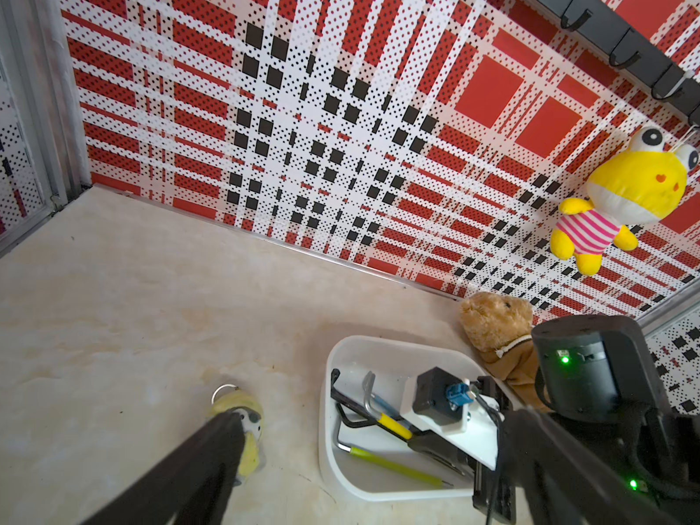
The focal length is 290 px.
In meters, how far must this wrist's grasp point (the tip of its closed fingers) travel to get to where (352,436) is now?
0.314

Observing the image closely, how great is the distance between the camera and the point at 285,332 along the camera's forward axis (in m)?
0.432

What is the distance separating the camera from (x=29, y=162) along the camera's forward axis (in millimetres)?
434

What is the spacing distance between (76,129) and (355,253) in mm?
462

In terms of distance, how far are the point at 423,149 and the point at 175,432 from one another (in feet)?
1.524

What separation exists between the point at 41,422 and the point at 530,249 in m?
0.734

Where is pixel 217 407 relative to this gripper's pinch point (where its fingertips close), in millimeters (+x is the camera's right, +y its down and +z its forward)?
(-134, 80, 200)

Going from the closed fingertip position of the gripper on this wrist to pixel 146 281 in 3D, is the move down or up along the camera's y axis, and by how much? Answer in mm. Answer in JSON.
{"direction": "up", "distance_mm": 26}

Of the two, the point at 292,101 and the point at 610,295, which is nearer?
the point at 292,101

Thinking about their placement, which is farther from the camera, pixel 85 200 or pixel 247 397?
pixel 85 200

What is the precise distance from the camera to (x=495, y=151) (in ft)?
1.498

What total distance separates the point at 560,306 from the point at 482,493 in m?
0.615

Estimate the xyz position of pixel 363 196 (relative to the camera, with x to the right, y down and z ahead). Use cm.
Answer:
(2.7, -11.1, 52.5)

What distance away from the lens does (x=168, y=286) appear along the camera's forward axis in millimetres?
416

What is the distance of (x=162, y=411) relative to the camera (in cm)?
32.1

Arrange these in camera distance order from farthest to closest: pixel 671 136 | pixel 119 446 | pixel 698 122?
pixel 671 136 > pixel 698 122 > pixel 119 446

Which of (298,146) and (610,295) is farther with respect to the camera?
(610,295)

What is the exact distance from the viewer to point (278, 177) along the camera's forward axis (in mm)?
507

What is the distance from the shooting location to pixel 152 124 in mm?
454

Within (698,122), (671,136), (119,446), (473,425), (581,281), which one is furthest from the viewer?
(581,281)

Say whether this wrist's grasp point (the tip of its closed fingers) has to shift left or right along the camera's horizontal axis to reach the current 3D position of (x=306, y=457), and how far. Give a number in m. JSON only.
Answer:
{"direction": "left", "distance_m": 0.056}

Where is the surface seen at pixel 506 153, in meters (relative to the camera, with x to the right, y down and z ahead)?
(0.258, -0.167, 0.458)

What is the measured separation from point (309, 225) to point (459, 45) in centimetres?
35.8

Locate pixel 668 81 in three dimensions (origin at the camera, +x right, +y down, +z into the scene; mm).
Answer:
(401, -214, 332)

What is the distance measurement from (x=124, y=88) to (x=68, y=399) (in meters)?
0.363

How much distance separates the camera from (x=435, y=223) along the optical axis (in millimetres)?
559

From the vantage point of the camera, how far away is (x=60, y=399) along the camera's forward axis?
301 mm
